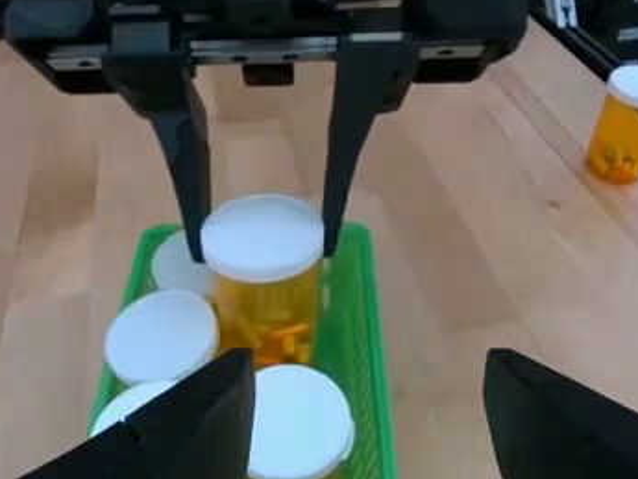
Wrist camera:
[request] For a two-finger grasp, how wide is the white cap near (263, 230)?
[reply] Approx. 4 centimetres.
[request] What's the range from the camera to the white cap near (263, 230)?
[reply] Approx. 22 centimetres.
